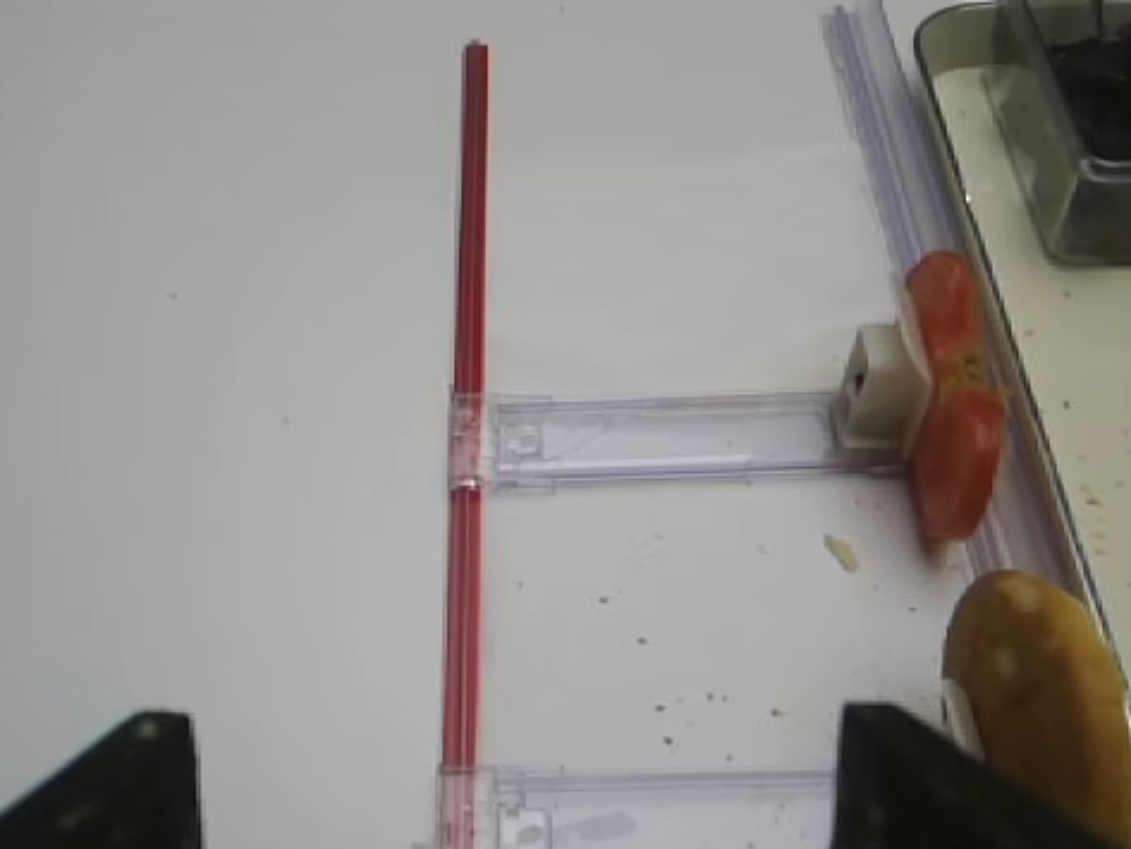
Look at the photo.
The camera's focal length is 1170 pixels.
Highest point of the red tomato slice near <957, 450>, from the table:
2 inches
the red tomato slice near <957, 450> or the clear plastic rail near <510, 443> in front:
the red tomato slice
